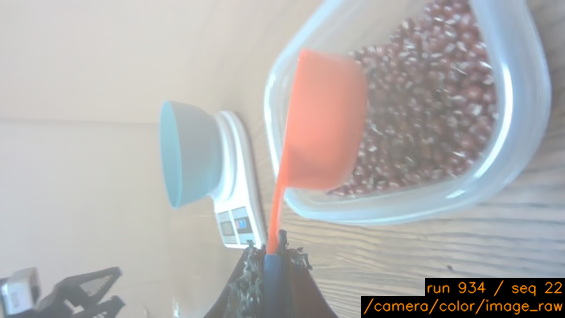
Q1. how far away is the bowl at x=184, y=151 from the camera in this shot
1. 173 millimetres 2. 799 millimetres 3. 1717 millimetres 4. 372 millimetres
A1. 4

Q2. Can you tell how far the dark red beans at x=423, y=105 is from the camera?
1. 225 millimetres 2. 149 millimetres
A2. 2

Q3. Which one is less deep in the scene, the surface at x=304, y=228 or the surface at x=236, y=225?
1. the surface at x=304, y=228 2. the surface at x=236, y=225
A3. 1

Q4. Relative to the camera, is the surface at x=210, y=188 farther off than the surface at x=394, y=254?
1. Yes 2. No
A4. 1

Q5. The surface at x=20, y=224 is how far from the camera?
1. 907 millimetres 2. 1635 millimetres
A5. 1

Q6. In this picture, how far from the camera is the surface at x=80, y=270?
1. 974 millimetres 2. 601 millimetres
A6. 1

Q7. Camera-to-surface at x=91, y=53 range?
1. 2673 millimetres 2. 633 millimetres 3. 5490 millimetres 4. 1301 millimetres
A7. 2

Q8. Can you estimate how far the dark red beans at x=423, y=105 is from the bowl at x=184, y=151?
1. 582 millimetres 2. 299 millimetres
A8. 2

